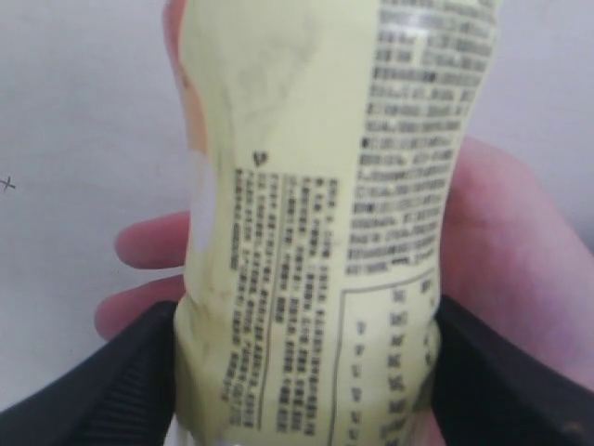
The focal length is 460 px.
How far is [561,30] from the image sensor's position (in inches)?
7.00

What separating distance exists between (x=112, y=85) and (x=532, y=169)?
0.195 metres

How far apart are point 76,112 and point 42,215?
0.060 meters

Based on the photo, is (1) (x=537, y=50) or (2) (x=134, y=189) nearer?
(1) (x=537, y=50)

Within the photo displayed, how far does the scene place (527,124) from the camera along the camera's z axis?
0.610 ft

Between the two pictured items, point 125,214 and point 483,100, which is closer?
point 483,100

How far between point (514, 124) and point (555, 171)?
0.025 metres

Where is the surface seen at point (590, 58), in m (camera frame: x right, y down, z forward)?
(0.113, -0.056, 0.177)

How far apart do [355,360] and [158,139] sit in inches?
6.97

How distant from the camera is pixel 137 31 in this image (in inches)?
8.59

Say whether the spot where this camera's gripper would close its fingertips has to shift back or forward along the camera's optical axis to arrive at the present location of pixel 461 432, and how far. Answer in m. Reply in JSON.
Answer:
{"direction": "back", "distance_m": 0.034}

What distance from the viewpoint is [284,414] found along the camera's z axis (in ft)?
0.235

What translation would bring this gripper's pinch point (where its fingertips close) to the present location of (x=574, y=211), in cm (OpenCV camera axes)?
(11.1, -3.1, 6.7)

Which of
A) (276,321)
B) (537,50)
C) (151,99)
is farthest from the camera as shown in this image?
(151,99)

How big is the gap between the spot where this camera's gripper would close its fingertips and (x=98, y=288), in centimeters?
16.7

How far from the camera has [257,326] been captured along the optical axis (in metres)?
0.077

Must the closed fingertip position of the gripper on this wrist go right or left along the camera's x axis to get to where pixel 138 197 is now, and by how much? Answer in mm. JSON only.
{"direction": "left", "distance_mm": 81}

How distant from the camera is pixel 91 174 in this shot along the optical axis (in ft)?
0.776

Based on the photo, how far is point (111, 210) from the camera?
23.7 cm

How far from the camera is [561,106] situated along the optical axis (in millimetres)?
182

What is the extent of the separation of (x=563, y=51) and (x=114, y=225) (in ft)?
0.716

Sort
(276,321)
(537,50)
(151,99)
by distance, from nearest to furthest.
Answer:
(276,321) < (537,50) < (151,99)

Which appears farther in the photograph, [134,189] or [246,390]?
[134,189]

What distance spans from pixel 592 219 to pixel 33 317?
0.284m

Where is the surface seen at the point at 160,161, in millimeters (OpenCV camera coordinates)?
(-67, -22, 227)

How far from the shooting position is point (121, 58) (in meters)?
0.222

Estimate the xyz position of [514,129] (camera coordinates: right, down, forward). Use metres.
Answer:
(0.089, -0.031, 0.187)
